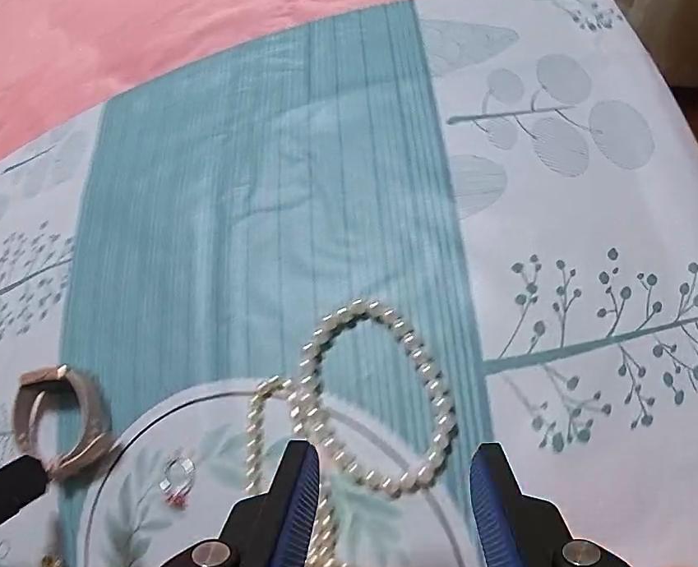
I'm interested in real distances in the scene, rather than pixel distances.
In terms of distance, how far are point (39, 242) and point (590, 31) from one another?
38.0cm

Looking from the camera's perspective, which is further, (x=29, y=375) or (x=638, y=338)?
(x=29, y=375)

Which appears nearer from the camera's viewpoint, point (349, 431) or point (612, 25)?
point (349, 431)

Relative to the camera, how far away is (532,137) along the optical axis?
235 mm

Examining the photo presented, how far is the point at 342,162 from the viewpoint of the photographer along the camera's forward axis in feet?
0.841

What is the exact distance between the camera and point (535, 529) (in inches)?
3.16

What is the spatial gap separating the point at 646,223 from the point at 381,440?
15.7 cm

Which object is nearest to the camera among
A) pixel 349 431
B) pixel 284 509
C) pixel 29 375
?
pixel 284 509

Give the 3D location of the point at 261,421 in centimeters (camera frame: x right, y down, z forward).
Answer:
(-3.9, 6.0, 21.7)

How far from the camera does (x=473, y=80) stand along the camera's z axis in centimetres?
25.7

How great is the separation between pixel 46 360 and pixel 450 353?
0.767ft

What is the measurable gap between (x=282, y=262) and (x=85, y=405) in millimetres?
124

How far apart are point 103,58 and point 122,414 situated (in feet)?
1.859

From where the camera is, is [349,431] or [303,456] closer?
[303,456]

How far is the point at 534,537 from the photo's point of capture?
78 mm

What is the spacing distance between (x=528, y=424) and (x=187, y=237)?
0.195m

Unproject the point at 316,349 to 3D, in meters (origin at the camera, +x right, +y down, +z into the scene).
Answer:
(-0.015, 0.029, 0.221)

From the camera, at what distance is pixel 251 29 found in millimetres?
512

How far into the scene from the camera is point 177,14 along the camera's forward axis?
0.573 metres

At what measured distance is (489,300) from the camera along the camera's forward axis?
211 millimetres

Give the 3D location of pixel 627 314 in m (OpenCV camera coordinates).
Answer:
(0.119, 0.011, 0.194)

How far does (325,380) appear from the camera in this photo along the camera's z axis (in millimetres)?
216

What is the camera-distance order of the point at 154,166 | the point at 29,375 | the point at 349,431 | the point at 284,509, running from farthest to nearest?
the point at 154,166 > the point at 29,375 > the point at 349,431 > the point at 284,509
